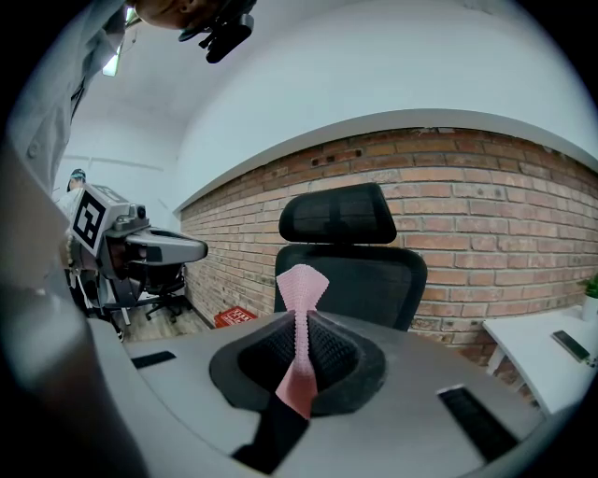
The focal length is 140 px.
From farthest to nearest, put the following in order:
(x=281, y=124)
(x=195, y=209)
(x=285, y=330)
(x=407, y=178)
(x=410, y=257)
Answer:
(x=195, y=209)
(x=281, y=124)
(x=407, y=178)
(x=410, y=257)
(x=285, y=330)

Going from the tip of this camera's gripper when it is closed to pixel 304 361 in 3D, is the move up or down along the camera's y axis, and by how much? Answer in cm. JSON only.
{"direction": "down", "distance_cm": 4.7}

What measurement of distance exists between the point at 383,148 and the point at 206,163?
133.4 cm

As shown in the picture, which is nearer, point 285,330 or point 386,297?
point 285,330

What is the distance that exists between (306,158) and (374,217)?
0.521 m

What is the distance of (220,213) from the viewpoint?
116.2 centimetres

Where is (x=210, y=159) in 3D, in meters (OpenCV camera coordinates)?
(-0.766, -0.684, 0.986)

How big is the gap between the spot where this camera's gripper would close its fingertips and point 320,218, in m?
0.376

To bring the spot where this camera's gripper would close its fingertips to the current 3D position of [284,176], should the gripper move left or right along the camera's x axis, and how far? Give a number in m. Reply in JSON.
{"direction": "left", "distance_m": 0.084}

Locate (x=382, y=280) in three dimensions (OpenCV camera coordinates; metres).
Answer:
(0.255, 0.129, 0.393)

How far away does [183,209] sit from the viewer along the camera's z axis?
76.16 inches

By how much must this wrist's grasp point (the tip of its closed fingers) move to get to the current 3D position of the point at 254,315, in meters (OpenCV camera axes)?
(-0.308, 0.468, 0.767)

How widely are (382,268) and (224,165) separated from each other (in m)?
1.081

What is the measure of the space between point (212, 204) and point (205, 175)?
31.1cm

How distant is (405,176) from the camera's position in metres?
0.449

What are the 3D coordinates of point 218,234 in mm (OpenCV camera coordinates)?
(-749, -41, 1173)

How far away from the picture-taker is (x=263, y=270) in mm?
843

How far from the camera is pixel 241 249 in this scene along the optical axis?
970 mm

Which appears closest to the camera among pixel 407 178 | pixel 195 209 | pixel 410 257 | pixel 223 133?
pixel 410 257

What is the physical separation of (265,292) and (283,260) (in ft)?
1.138

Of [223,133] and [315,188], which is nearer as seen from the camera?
[315,188]

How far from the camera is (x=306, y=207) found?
479 mm

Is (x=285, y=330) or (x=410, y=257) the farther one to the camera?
(x=410, y=257)

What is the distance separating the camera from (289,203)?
1.706 ft

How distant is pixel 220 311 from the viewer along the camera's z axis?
1208 millimetres

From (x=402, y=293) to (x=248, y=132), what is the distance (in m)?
1.090

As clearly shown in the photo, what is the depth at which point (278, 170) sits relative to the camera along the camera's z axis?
2.560 ft
